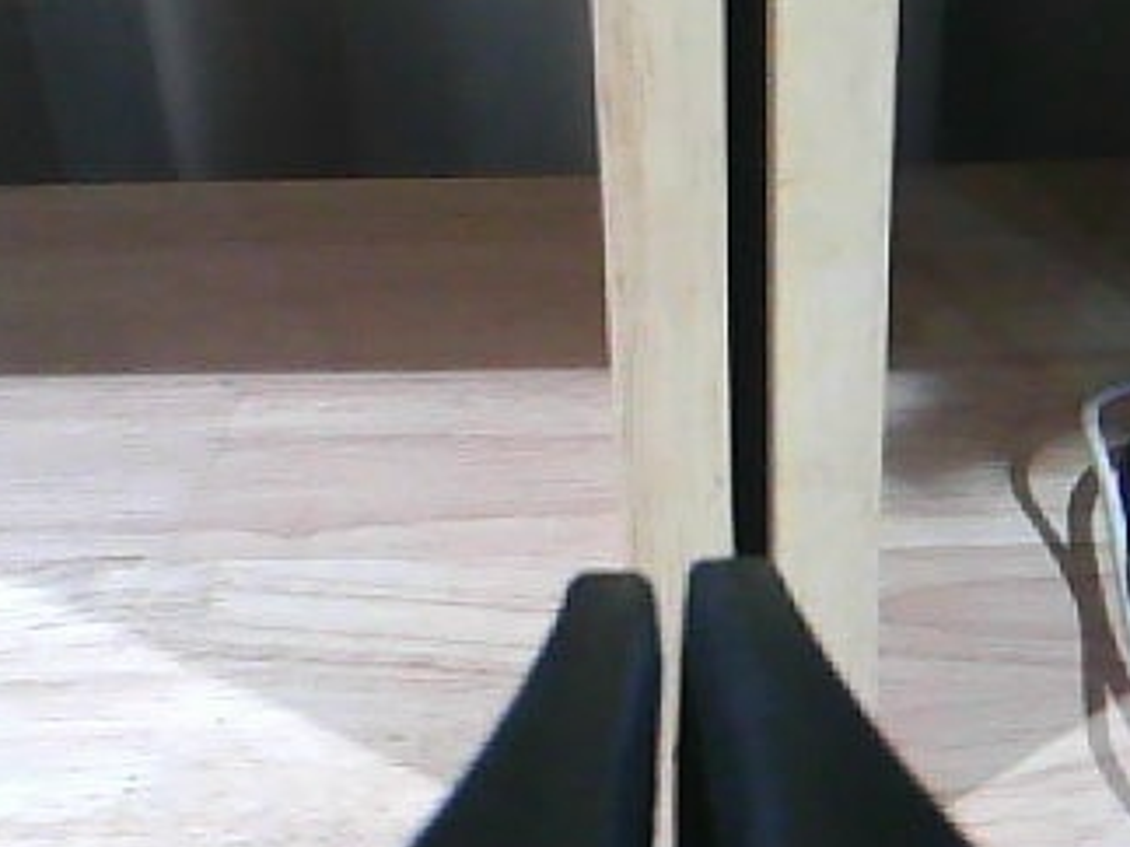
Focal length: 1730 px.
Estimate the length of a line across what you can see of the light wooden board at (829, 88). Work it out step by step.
Physical span: about 1.8 cm
Endpoints: (767, 88), (893, 89)
Span in the image = sqrt((893 - 767)^2 + (89 - 88)^2) = 126 px
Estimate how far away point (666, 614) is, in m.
0.241
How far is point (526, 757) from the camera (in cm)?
9.0
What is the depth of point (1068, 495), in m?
0.410
